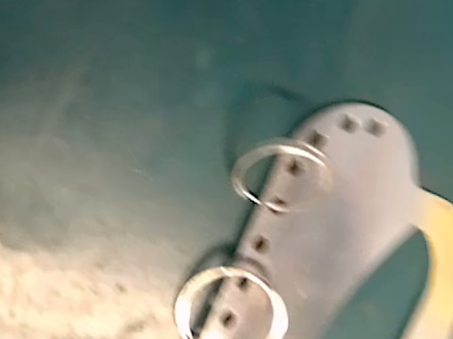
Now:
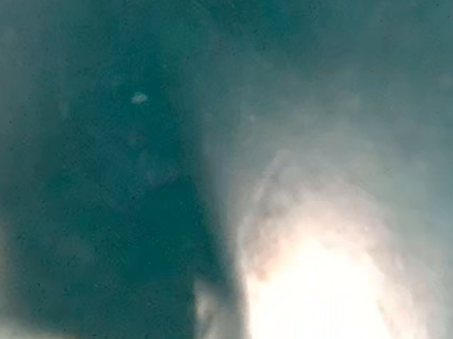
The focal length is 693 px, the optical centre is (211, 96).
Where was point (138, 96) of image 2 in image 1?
out of view
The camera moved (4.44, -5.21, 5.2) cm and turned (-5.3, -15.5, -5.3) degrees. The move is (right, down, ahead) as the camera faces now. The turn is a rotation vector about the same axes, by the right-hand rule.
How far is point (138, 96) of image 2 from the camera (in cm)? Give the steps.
Same point in image 1: out of view, so can't triangulate
Depth by eye ≈ 8.8 cm
